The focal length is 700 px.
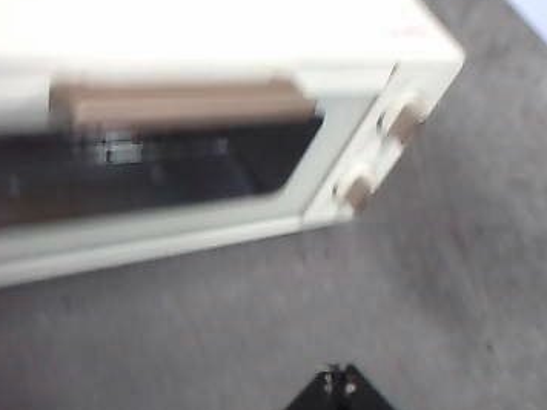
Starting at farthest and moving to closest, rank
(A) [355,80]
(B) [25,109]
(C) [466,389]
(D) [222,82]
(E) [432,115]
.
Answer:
(E) [432,115]
(C) [466,389]
(A) [355,80]
(D) [222,82]
(B) [25,109]

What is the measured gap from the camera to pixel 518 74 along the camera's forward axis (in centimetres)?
95.4

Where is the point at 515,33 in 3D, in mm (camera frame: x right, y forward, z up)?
(364, 1043, 260)

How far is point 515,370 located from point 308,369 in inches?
7.80

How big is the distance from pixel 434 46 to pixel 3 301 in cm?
32.2

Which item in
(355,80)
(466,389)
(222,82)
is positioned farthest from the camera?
(466,389)

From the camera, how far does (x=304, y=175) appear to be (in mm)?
503

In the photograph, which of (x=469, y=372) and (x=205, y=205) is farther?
(x=469, y=372)

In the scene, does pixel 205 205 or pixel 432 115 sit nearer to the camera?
pixel 205 205

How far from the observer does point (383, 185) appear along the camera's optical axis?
67.8cm

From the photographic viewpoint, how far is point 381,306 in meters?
0.57

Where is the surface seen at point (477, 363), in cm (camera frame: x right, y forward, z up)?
(17.0, 56.5, -13.2)

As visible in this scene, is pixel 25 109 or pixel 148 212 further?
pixel 148 212

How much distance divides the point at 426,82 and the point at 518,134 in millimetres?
425

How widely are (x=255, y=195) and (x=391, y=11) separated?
0.15 metres

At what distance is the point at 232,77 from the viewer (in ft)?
1.23

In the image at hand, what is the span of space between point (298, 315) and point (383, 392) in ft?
0.28

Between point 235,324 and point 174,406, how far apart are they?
0.08 metres

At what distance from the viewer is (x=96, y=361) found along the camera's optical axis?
45.2 centimetres

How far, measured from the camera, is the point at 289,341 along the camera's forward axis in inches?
20.18

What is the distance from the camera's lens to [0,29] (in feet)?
1.05

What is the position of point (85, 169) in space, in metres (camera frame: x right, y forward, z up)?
(-0.101, 0.391, 0.019)

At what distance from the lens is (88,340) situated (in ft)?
1.51
